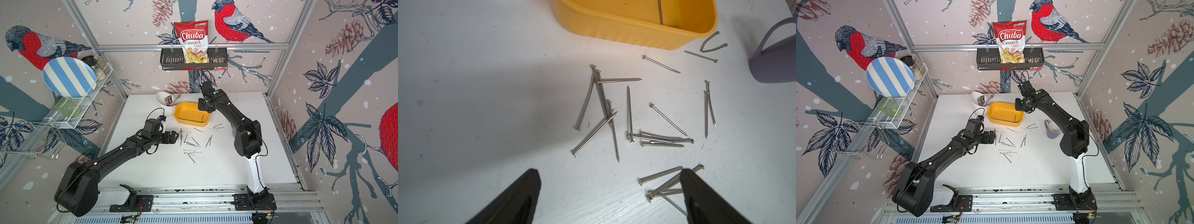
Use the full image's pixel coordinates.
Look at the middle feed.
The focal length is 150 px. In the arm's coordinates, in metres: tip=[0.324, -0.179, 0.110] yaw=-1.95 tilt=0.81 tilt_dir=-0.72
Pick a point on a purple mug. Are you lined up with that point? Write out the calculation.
Purple mug: pixel (790, 55)
Where the gripper would land, going straight down: (585, 156)
Offset right in the picture ≈ 0.340 m
Offset up in the picture ≈ 0.146 m
Picture right, in the arm's axes = (cos(yaw), sin(yaw)) = (cos(-1.95), sin(-1.95)) = (-0.370, -0.929)
Picture up, in the arm's axes = (-sin(yaw), cos(yaw)) = (0.929, -0.370)
Move = offset right × picture right + offset up × picture up = 0.340 × (-0.370, -0.929) + 0.146 × (0.929, -0.370) = (0.010, -0.370) m
Target = tip + move = (0.324, -0.179) + (0.010, -0.370) = (0.334, -0.549) m
Distance to move = √(0.010² + (-0.370)²) = 0.370 m
Lined up (within 0.02 m)? 0.370 ≥ 0.02, so no
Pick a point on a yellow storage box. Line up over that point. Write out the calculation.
Yellow storage box: pixel (608, 29)
Where the gripper would land, going straight down: (585, 156)
Offset right in the picture ≈ 0.018 m
Offset up in the picture ≈ 0.146 m
Picture right, in the arm's axes = (cos(yaw), sin(yaw)) = (cos(-1.95), sin(-1.95)) = (-0.370, -0.929)
Picture up, in the arm's axes = (-sin(yaw), cos(yaw)) = (0.929, -0.370)
Move = offset right × picture right + offset up × picture up = 0.018 × (-0.370, -0.929) + 0.146 × (0.929, -0.370) = (0.129, -0.071) m
Target = tip + move = (0.324, -0.179) + (0.129, -0.071) = (0.453, -0.250) m
Distance to move = √(0.129² + (-0.071)²) = 0.147 m
Lined up to begin with (within 0.02 m)? 0.147 ≥ 0.02, so no
